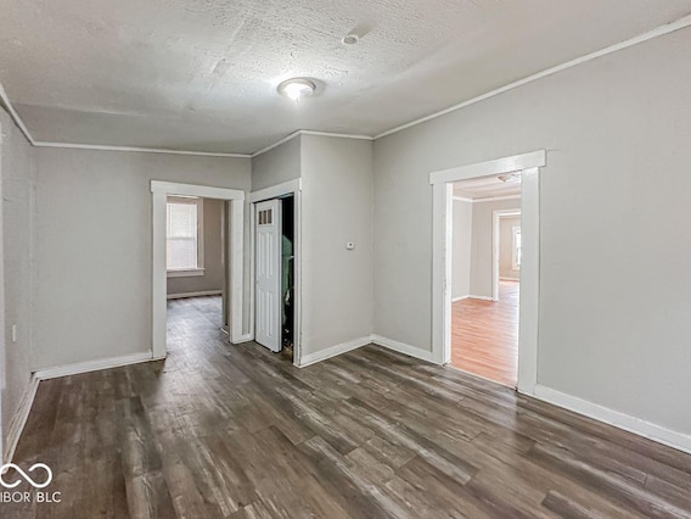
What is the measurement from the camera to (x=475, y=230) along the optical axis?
8857 millimetres

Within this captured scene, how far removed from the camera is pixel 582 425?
248 cm

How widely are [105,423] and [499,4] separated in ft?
13.0

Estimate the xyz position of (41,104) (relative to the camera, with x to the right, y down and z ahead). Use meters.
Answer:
(-2.47, -1.27, 2.88)

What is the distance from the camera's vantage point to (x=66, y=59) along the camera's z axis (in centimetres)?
226

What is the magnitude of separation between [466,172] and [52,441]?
406cm

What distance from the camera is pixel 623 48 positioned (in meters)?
2.33

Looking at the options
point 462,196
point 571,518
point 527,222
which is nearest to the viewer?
point 571,518

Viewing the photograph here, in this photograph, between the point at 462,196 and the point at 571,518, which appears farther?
the point at 462,196

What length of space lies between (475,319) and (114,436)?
538 centimetres

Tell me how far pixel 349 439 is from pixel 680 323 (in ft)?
7.78

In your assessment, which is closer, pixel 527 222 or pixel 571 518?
pixel 571 518

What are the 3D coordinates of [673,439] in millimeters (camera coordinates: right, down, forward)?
(2196, 1200, 2184)

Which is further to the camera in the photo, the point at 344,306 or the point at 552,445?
the point at 344,306

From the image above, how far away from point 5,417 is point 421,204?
3936 mm

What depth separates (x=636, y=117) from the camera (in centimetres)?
231

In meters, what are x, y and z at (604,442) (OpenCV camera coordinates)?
(1.79, 1.26, 2.27)

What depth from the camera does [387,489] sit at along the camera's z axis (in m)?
1.94

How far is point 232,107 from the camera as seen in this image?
318 cm

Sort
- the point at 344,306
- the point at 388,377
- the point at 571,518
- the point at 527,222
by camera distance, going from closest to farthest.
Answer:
the point at 571,518 → the point at 527,222 → the point at 388,377 → the point at 344,306

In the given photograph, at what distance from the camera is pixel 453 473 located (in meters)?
2.06

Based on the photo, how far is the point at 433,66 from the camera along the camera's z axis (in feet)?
8.32

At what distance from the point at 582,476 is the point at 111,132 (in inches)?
192
